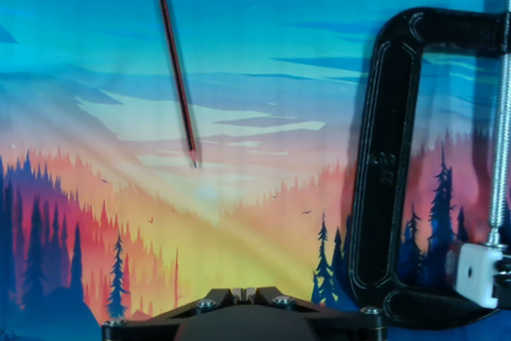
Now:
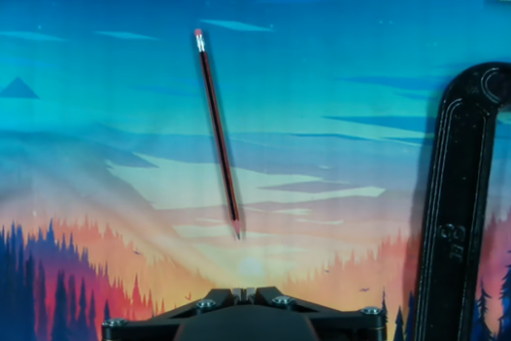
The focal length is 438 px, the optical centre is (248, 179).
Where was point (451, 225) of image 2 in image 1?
[382, 154]
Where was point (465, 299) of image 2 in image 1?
[395, 220]
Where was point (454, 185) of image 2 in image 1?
[385, 117]
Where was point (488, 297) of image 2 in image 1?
[418, 219]
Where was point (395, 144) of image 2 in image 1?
[335, 82]
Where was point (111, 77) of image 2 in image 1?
[81, 23]
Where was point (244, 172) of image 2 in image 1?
[200, 109]
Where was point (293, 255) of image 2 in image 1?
[244, 183]
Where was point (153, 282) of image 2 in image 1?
[119, 207]
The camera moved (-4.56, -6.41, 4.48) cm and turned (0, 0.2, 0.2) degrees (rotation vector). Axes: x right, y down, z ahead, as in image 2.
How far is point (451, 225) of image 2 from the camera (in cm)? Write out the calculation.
Match in image 1: (382, 154)
Lens distortion: small
With the camera's turn undone = (382, 154) rotated by (0, -0.2, -0.2) degrees = (380, 154)
Disparity in x = 380 - 451 = -71 px
Pixels from centre = 380 - 248 = 132 px
Depth = (focal length * move right - pixels from centre * move ahead) / disparity = (438 * (-4.56) - 132 * 4.48) / (-71) = (-1997.28 - 591.36) / (-71) = -2588.64 / (-71) = 36.5 cm
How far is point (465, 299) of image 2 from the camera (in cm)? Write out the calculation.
Match in image 1: (395, 220)
Lens distortion: small
With the camera's turn undone = (395, 220) rotated by (0, -0.2, -0.2) degrees = (393, 219)
Disparity in y = 219 - 299 = -80 px
Pixels from centre = 219 - 179 = 40 px
Depth = (focal length * move down - pixels from centre * move ahead) / disparity = (438 * (-6.41) - 40 * 4.48) / (-80) = (-2807.58 - 179.2) / (-80) = -2986.78 / (-80) = 37.3 cm
